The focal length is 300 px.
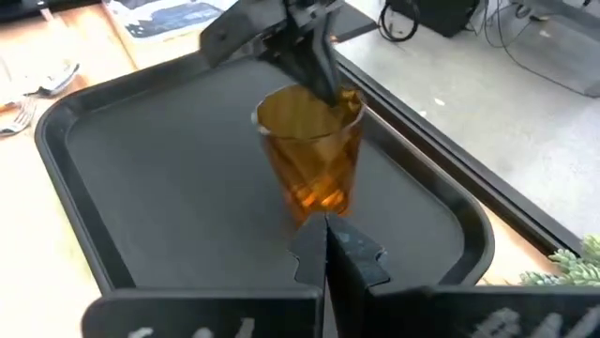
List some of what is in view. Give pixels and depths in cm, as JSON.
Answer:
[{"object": "cup", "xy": [314, 161], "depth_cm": 25.2}, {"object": "tray floor", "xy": [169, 188], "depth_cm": 34.6}]

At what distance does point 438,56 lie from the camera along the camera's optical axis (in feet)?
7.173

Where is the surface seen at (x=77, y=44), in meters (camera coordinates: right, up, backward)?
(-0.354, 0.203, -0.481)

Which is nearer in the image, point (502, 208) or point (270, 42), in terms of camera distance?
point (270, 42)

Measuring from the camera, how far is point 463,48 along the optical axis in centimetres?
228.3

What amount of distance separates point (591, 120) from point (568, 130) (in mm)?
228

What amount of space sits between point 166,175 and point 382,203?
0.844 feet

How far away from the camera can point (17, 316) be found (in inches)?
10.18

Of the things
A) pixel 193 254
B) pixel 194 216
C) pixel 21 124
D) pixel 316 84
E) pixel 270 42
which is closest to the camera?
pixel 270 42

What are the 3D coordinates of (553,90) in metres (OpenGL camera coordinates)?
(1.766, 0.554, -2.067)

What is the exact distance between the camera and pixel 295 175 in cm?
26.4

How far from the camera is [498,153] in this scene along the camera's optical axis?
1673 millimetres

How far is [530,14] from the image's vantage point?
2.496 m

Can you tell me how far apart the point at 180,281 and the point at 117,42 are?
420 mm

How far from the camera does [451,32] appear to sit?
7.638 feet

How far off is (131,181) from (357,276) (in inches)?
13.60

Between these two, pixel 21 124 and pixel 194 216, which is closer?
pixel 194 216

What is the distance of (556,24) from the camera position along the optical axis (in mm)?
2576
